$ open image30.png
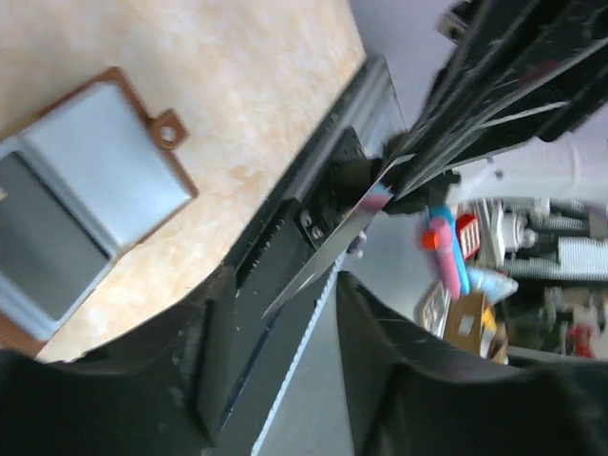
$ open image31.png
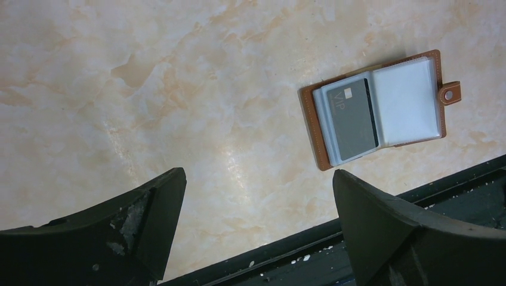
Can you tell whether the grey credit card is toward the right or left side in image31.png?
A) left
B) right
B
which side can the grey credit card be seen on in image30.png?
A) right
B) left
B
